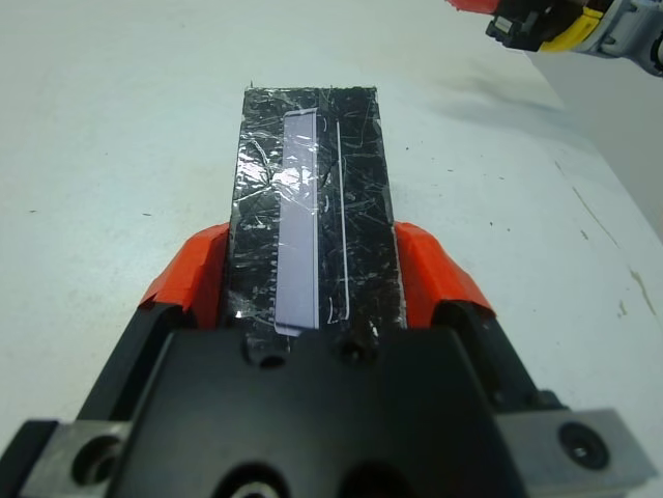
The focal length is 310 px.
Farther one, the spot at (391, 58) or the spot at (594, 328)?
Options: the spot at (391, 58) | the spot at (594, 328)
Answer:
the spot at (391, 58)
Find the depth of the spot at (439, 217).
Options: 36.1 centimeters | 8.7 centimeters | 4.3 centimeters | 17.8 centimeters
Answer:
17.8 centimeters
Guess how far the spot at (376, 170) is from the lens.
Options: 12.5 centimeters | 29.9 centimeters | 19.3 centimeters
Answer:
12.5 centimeters
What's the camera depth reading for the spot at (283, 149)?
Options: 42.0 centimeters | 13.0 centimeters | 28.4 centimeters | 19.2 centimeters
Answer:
13.0 centimeters
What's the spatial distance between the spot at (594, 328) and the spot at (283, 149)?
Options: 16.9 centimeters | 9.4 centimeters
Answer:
16.9 centimeters
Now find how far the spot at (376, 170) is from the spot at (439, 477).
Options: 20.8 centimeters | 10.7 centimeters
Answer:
10.7 centimeters
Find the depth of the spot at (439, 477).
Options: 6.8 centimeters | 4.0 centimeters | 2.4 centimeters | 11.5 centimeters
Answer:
4.0 centimeters
